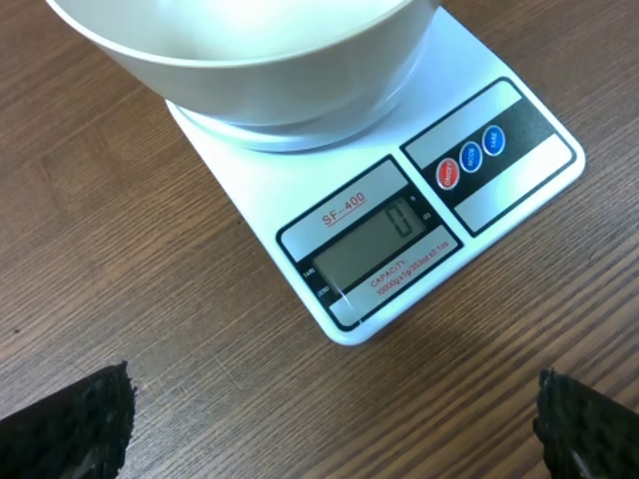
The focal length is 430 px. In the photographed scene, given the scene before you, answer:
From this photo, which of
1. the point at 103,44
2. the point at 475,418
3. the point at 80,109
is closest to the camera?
the point at 103,44

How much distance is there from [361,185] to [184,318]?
0.109 m

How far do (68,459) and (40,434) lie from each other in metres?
0.012

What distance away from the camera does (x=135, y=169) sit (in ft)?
0.814

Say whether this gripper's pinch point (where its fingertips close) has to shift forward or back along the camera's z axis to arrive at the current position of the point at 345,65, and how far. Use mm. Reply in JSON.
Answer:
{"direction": "forward", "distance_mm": 48}

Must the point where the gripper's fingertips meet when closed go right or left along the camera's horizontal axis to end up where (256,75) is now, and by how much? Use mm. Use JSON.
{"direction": "left", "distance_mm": 24}

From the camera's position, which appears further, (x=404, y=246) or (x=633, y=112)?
(x=633, y=112)

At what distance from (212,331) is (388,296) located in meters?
0.088

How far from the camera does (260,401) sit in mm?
200

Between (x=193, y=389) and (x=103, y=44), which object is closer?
(x=103, y=44)

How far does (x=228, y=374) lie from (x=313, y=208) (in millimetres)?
88

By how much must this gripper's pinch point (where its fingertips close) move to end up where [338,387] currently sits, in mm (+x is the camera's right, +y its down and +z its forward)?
(4, 34, 103)

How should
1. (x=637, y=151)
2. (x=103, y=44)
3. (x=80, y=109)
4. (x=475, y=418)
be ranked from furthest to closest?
1. (x=80, y=109)
2. (x=637, y=151)
3. (x=475, y=418)
4. (x=103, y=44)

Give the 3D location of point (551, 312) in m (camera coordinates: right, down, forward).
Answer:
(0.109, 0.034, 0.196)

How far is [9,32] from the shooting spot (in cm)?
29.3

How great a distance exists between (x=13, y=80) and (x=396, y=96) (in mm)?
241

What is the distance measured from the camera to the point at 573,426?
0.270 feet

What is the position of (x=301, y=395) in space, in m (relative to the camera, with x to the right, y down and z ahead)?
(-0.008, 0.072, 0.199)

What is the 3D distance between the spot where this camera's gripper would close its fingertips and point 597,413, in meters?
0.050

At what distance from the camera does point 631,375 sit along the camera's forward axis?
18.3 cm

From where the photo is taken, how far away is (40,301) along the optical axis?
230mm

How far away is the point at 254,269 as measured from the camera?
221 mm

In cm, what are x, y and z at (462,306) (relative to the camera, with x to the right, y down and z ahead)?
(6.8, 3.2, 20.2)

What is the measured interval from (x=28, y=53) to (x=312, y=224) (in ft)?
0.755

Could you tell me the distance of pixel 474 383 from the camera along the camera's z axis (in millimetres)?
191

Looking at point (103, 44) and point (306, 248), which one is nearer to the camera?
point (103, 44)

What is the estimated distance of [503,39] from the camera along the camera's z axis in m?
0.245
